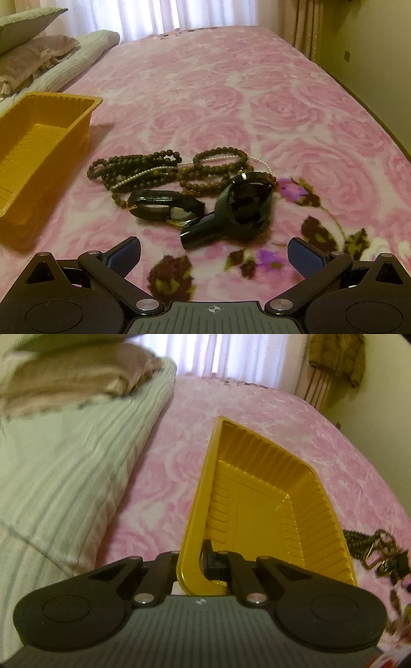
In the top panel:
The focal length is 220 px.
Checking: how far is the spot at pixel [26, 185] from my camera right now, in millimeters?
212
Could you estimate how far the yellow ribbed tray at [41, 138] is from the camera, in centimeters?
33.5
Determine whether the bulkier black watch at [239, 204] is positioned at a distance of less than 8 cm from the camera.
no
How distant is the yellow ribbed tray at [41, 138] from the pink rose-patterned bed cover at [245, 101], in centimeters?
37.3
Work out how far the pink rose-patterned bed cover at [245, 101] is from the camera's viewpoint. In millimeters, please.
379
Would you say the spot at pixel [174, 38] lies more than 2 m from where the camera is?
no
